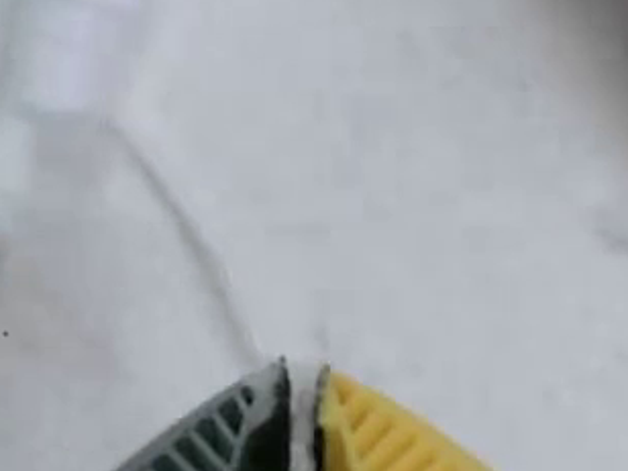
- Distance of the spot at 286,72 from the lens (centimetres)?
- It's roughly 18.0 centimetres from the lens.
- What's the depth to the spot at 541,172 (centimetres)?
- The depth is 18.0 centimetres.
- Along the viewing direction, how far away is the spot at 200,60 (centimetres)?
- Its depth is about 18.2 centimetres.
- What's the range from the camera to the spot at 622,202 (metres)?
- That's 0.180 metres.
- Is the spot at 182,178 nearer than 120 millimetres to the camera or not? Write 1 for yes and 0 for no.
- 0
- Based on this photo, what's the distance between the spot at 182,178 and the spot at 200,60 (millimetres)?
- approx 24 millimetres
